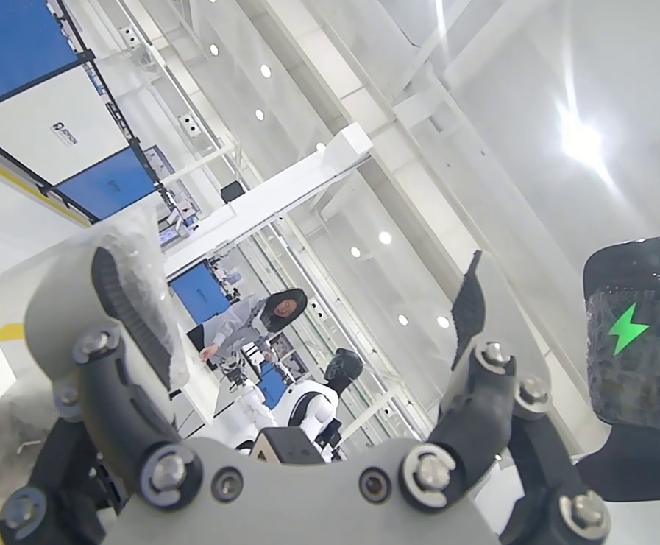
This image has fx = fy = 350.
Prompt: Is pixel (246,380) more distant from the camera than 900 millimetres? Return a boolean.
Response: True

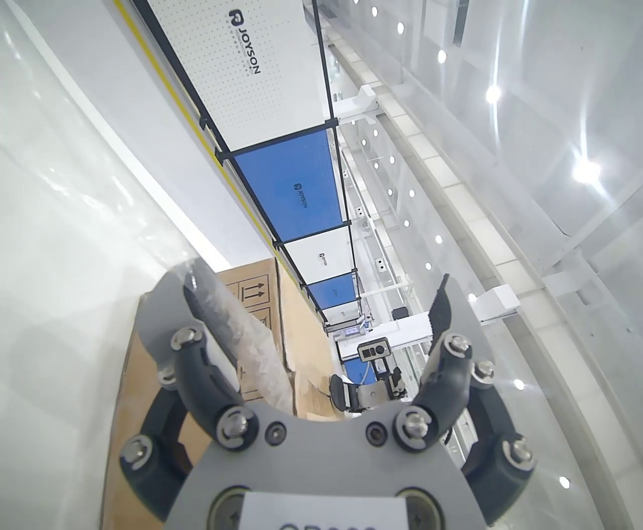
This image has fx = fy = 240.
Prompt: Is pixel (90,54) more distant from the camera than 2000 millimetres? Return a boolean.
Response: False

